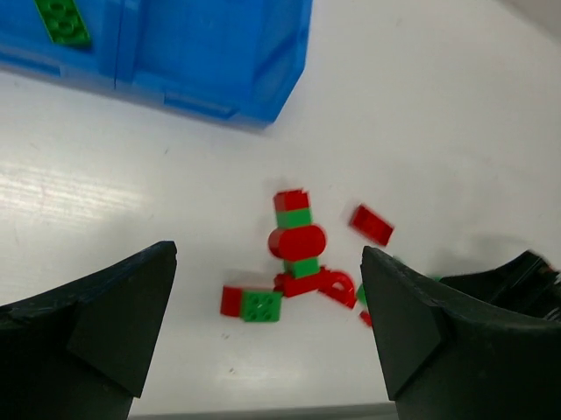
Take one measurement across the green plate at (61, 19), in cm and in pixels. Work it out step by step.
True span ≈ 3.3 cm
Edge pixels: (47, 30), (81, 14)
Span in the image = √((81 − 47)² + (30 − 14)²) = 38 px
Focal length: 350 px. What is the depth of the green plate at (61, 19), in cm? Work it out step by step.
Depth = focal length × true span ÷ span in the image = 350 × 3.3 ÷ 38 = 30.4 cm
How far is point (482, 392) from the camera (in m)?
0.063
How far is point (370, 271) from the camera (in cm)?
13.4
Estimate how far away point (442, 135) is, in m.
0.543
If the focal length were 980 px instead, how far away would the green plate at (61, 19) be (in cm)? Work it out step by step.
Depth = focal length × true span ÷ span in the image = 980 × 3.3 ÷ 38 = 85.1 cm
